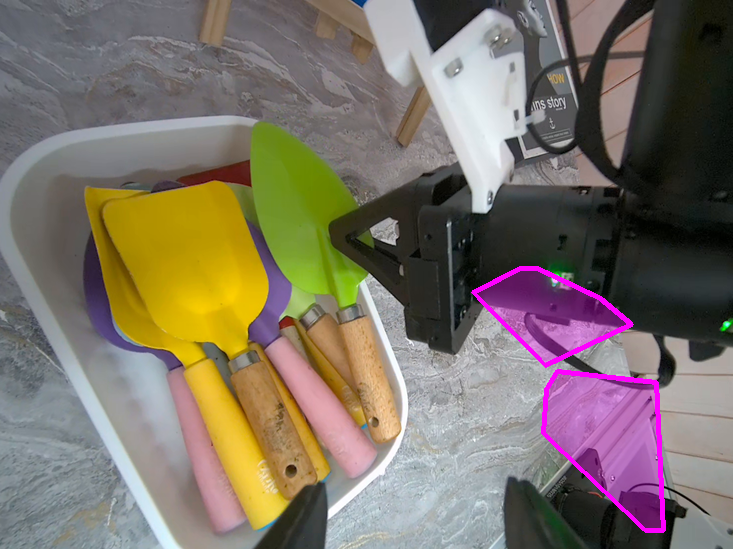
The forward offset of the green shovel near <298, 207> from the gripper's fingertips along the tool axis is 13.1 cm.
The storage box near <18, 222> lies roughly 21.5 cm from the fingertips.
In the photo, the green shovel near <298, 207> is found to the left of the gripper.
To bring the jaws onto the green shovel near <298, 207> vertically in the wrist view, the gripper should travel 4.8 cm up.
